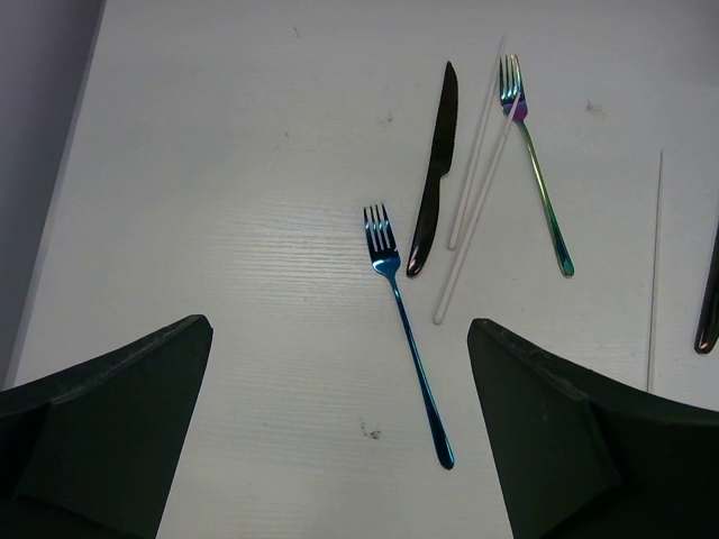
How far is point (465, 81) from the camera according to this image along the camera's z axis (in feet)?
1.353

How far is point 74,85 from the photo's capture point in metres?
0.422

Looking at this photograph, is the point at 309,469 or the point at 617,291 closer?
the point at 309,469

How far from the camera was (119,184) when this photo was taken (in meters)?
0.383

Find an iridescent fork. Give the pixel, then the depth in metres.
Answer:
(536, 163), 0.390 metres

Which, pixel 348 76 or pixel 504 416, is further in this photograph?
pixel 348 76

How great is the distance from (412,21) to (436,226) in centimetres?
21.6

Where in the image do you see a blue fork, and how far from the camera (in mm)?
(407, 338), 353 mm

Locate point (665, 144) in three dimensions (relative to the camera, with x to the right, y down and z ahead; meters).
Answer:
(0.286, -0.122, 0.399)

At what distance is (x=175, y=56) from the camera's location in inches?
16.35

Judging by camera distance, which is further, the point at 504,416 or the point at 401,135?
the point at 401,135

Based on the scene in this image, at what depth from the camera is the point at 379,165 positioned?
0.390m

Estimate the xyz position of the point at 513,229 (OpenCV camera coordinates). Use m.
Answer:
(0.137, -0.041, 0.377)

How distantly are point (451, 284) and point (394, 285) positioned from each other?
47 millimetres

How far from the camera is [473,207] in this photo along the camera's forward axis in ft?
1.253

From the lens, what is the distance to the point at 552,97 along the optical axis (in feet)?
1.344

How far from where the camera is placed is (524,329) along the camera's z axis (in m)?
0.356

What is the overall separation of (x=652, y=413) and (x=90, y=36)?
55.5 centimetres

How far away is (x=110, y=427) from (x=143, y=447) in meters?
0.017

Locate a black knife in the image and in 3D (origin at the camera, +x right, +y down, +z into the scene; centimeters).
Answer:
[435,168], at (7.1, -9.5, 38.6)
